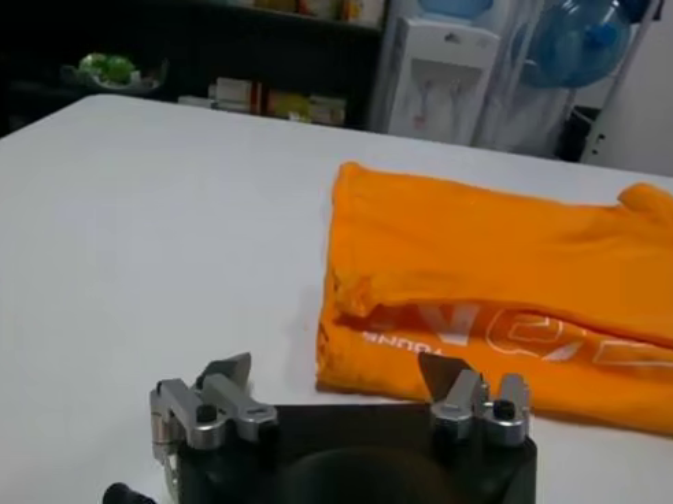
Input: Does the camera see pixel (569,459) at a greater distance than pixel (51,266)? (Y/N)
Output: N
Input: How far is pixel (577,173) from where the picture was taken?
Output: 60.9 centimetres
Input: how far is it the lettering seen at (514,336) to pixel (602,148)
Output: 201.2 centimetres
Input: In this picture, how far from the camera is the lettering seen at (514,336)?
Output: 28.4 centimetres
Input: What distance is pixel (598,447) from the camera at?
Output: 22.8 centimetres
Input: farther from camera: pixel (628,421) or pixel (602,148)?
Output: pixel (602,148)
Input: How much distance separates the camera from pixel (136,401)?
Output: 20.8 centimetres
